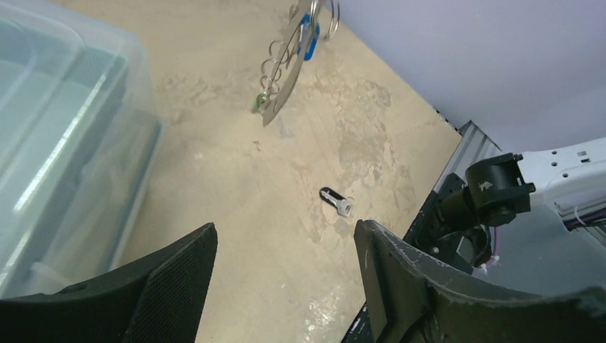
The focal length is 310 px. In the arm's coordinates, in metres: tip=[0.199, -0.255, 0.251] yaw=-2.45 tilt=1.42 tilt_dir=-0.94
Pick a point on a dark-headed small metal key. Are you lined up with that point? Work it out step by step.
Dark-headed small metal key: at (331, 196)
Spot straight below the gripper: (217, 304)
Offset right in the picture: about 0.140 m
Offset up in the picture: about 0.157 m
Picture right, in the arm's axes = (cos(yaw), sin(yaw)) = (cos(-2.45), sin(-2.45)) = (-0.770, -0.638)
Picture up, in the arm's axes = (-sin(yaw), cos(yaw)) = (0.638, -0.770)
Move = offset right * picture right + offset up * picture up = 0.140 * (-0.770, -0.638) + 0.157 * (0.638, -0.770) = (-0.008, -0.210) m
Goal = tip + move = (0.199, -0.255) + (-0.008, -0.210) = (0.191, -0.465) m
Length of the move = sqrt((-0.008)^2 + (-0.210)^2) = 0.210 m
Lined up (within 0.02 m)? 0.210 >= 0.02, so no
